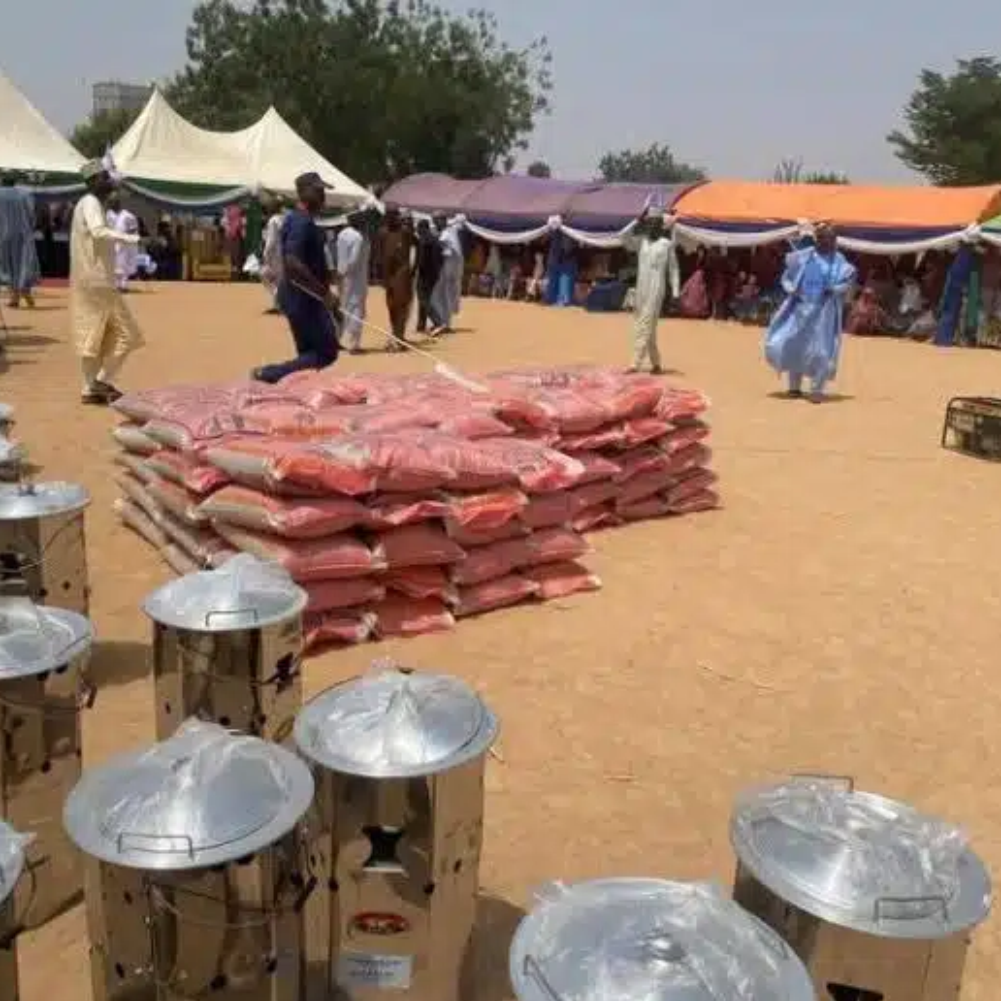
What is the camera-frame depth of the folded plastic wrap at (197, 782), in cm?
185.5
